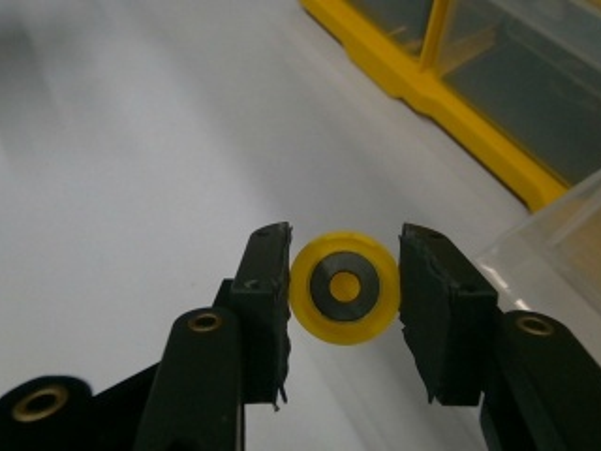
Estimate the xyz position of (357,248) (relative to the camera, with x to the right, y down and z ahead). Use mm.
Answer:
(13, 5, 90)

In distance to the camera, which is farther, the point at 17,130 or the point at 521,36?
the point at 17,130

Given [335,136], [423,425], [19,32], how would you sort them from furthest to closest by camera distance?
[19,32] → [335,136] → [423,425]

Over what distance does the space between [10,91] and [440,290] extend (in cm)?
34.4

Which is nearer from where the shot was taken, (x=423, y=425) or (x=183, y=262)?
(x=423, y=425)

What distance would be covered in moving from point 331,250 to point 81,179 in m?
0.221

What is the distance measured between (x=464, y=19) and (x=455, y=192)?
9.1 centimetres

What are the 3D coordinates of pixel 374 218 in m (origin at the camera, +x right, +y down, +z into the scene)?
(0.041, -0.004, 0.229)

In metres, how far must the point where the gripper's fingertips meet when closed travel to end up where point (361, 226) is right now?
0.117

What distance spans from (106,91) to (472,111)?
0.808 ft

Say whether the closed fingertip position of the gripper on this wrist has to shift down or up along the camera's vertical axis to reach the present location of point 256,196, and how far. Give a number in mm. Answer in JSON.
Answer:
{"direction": "up", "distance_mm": 24}

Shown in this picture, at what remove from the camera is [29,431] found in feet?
0.170

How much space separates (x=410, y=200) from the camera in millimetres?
233

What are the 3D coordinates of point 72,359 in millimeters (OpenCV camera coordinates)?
(-113, 67, 202)

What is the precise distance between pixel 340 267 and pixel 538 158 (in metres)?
0.172

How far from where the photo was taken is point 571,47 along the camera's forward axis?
0.153 meters

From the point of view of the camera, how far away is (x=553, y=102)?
0.618ft

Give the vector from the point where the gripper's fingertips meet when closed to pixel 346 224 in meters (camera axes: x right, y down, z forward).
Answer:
(0.016, -0.007, 0.116)

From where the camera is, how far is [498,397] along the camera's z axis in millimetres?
64

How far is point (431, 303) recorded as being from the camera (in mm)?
76

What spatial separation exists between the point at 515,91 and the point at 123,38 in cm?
28.4

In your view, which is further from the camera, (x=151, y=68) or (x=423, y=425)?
(x=151, y=68)

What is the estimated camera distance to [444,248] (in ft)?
0.271

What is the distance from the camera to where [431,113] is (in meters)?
0.248

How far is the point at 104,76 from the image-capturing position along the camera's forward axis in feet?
0.979

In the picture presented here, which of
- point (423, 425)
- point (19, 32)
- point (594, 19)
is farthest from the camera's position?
point (19, 32)

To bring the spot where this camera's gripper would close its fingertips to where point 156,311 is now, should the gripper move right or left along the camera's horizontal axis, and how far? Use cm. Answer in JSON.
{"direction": "left", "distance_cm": 8.4}
